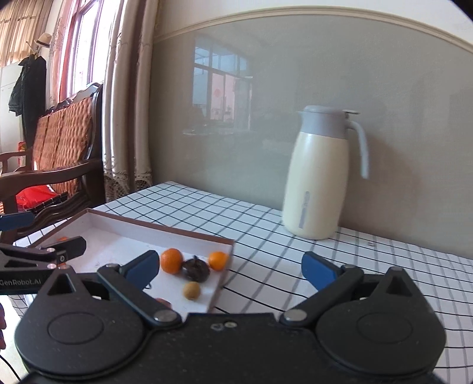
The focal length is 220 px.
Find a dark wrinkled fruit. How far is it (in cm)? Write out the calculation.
Location: (196, 270)
Endpoints: (189, 259), (203, 282)
Span in the image = sqrt((203 - 189)**2 + (282 - 259)**2) = 27 px
Physical span ~ 3.9 cm
Distance from the camera = focal length * physical span / span in the image = 220 * 3.9 / 27 = 31.8 cm
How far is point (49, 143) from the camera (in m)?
1.114
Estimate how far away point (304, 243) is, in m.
0.442
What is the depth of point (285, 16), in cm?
42.8
